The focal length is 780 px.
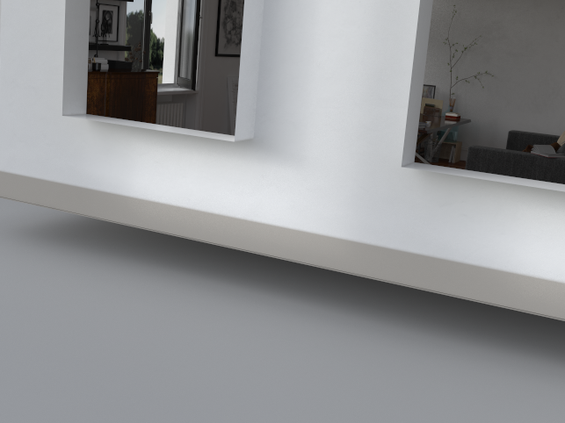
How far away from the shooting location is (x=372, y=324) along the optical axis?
5.90 m

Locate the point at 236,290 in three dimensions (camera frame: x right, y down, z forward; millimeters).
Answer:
(-374, 649, 6390)

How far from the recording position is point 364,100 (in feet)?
18.1

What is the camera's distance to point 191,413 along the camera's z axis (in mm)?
4304

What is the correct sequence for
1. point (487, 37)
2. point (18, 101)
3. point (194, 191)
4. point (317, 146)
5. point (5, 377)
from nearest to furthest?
point (5, 377) < point (317, 146) < point (194, 191) < point (18, 101) < point (487, 37)

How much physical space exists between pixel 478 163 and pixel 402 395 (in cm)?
440

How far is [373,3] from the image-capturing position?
538 cm

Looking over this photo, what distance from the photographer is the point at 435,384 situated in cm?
494

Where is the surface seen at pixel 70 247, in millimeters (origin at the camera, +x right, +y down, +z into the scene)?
(-1952, 335, 7185)

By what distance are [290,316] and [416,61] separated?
2124 mm

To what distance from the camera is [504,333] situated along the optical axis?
19.5 ft

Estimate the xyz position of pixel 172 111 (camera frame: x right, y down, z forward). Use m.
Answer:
(-1.39, -1.26, 9.83)

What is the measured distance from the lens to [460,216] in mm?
5358

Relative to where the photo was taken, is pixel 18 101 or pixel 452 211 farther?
pixel 18 101

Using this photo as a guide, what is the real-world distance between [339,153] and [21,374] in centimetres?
262

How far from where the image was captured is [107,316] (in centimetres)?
561

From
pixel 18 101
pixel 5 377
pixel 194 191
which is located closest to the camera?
pixel 5 377

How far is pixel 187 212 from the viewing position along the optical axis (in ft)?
20.8

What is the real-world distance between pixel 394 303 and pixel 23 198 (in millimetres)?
3475

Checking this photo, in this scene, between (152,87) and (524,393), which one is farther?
(152,87)

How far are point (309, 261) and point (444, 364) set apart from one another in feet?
4.20

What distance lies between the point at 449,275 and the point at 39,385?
9.16 ft
